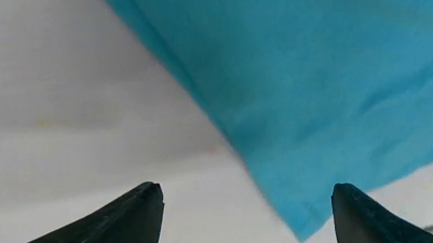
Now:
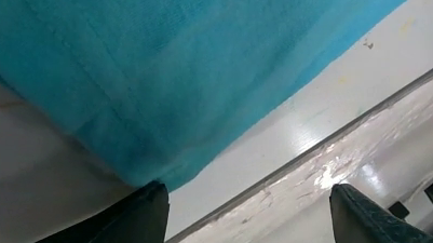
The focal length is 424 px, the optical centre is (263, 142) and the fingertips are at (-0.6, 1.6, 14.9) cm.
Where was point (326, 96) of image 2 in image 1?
[411, 197]
